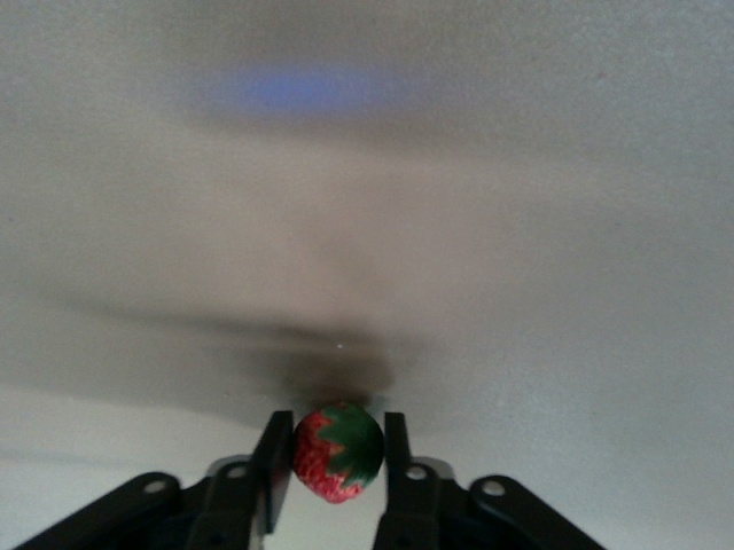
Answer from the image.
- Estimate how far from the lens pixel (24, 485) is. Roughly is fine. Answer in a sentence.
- The depth of pixel (24, 485) is 0.19 m.
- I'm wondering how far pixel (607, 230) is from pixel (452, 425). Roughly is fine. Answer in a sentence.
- The segment joining pixel (452, 425) and pixel (607, 230) has a length of 0.09 m.
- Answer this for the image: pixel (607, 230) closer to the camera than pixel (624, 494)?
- yes
